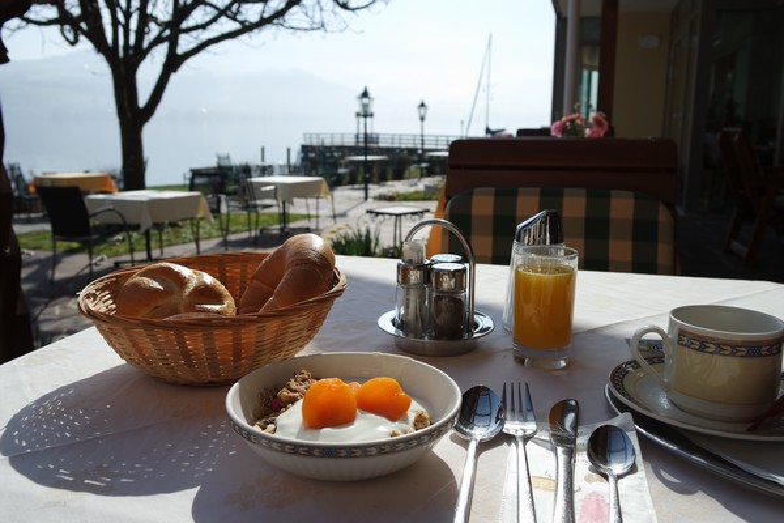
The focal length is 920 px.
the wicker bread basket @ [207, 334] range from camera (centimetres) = 78.5
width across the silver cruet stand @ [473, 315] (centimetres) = 11.4
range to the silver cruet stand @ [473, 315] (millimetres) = 971
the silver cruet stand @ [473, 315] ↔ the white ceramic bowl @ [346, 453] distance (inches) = 13.8
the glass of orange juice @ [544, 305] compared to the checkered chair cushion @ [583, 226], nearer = glass of orange juice
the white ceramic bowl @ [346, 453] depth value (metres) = 0.649
